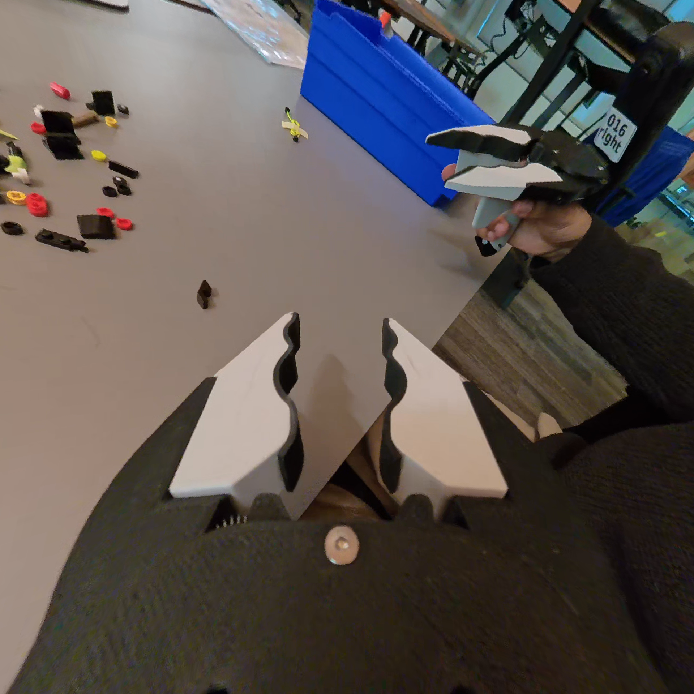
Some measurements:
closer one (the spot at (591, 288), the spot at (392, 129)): The spot at (591, 288).
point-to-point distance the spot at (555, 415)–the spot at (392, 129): 173.5 centimeters.
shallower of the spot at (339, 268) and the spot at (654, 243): The spot at (339, 268).
